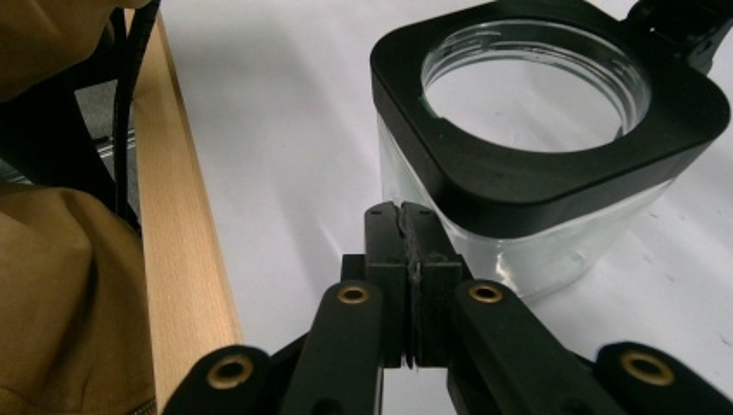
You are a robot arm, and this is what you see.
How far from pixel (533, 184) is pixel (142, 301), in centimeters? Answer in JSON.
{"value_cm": 20.8}
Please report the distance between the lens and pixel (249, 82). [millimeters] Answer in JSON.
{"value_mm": 245}
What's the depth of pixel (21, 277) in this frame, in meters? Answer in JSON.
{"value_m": 0.170}
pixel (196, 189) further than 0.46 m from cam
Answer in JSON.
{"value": false}
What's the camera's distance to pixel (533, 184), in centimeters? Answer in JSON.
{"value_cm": 7.5}
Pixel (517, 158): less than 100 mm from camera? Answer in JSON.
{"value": true}
